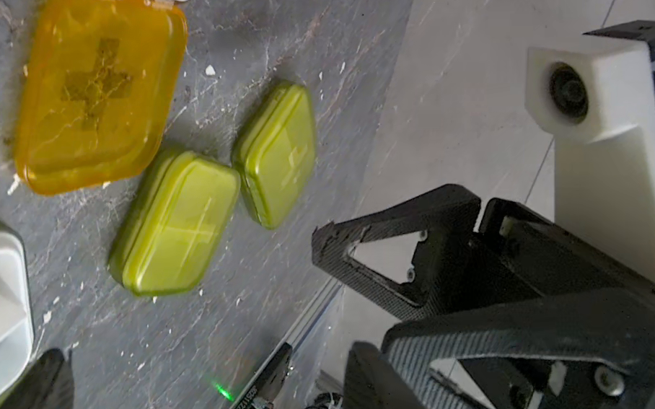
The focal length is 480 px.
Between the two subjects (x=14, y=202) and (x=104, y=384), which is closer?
(x=14, y=202)

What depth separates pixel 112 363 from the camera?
0.268m

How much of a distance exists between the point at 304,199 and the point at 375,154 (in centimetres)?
27.8

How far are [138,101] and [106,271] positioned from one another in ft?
0.293

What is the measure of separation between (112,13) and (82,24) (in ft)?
0.043

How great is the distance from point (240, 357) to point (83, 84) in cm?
37.2

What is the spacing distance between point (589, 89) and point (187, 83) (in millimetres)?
158

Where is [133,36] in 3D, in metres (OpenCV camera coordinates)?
(-0.071, -0.058, 0.163)

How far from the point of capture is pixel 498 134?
65.7cm

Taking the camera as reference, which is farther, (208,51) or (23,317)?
(208,51)

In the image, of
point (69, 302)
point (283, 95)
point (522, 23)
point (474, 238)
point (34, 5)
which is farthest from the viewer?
point (522, 23)

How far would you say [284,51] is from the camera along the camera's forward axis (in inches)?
12.13

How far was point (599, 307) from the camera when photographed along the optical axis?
167 mm

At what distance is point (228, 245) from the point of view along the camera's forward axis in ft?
1.143

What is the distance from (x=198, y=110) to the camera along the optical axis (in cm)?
24.4

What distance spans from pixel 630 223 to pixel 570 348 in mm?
58

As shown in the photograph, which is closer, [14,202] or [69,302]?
[14,202]

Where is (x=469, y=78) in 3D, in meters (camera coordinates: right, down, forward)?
(0.167, -0.150, 0.639)

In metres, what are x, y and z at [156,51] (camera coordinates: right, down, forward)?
(-0.067, -0.056, 0.177)

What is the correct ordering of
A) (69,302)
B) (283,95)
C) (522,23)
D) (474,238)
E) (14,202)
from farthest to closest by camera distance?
(522,23) > (283,95) > (474,238) > (69,302) > (14,202)

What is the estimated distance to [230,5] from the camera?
0.229 meters

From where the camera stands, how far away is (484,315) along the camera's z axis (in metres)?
0.163

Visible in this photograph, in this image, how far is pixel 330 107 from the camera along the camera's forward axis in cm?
43.8
